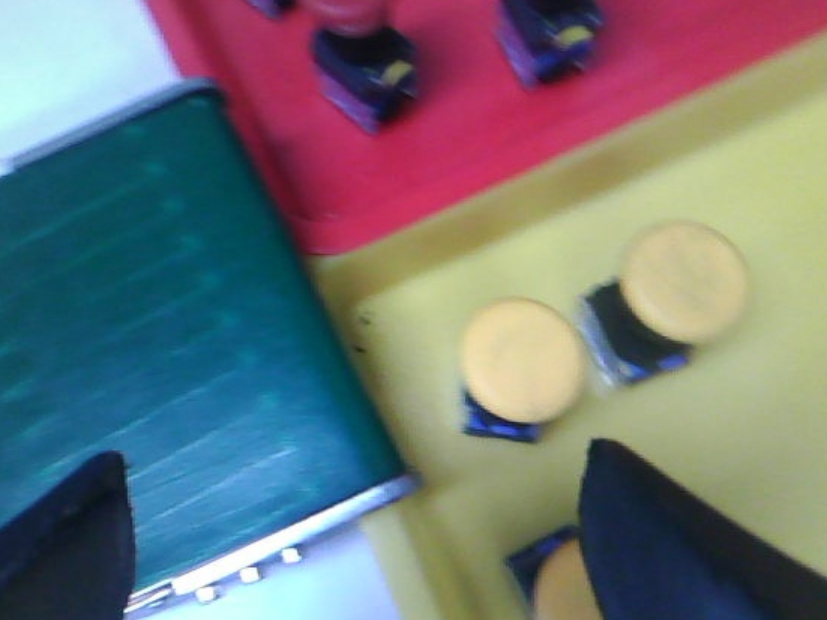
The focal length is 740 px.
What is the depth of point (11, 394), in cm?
24.1
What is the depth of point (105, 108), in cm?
34.8
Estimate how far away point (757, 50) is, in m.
0.294
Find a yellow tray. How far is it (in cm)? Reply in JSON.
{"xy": [737, 159], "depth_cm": 31.8}
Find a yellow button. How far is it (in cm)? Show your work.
Pixel: (524, 356)
Opposite edges: (461, 361), (584, 361)
Span in the image = 584 − 461 = 123 px
Real span ≈ 3.7 cm
Distance = focal length × real span ÷ span in the image = 740 × 3.7 ÷ 123 = 22.3 cm
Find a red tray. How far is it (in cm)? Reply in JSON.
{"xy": [688, 21], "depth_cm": 33.6}
